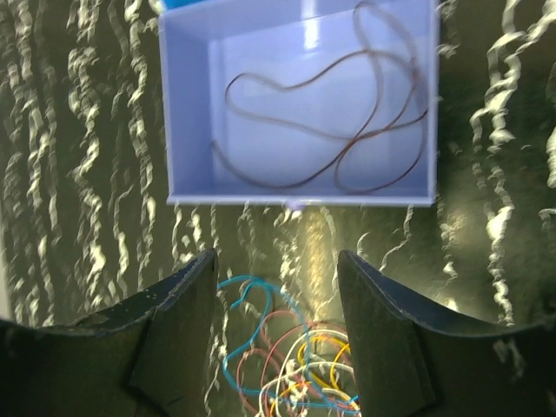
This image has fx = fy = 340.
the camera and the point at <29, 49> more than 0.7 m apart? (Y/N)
N.
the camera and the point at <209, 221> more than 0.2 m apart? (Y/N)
Y.
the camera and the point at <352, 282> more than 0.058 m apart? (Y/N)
Y.
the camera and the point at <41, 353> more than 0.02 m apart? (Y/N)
Y.
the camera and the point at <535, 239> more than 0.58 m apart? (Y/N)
N.
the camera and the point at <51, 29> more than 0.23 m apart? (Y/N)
Y.
